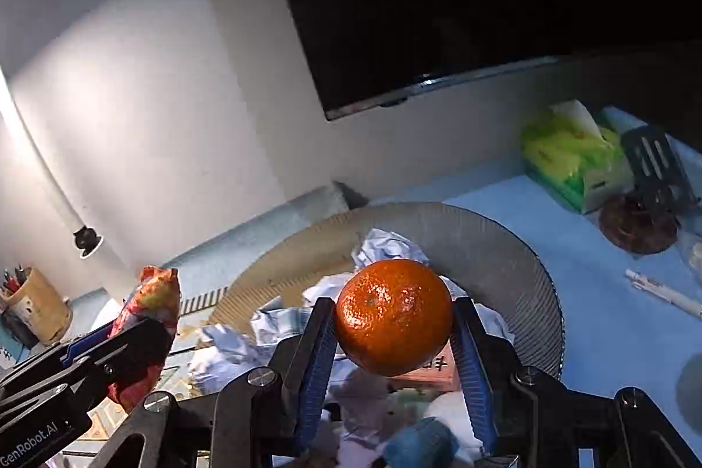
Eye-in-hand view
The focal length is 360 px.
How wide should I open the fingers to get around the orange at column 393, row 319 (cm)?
3.9 cm
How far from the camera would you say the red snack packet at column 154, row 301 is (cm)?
14.7 cm
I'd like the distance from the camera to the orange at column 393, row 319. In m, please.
0.108 m
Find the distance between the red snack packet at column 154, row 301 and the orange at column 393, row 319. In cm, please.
12.5 cm
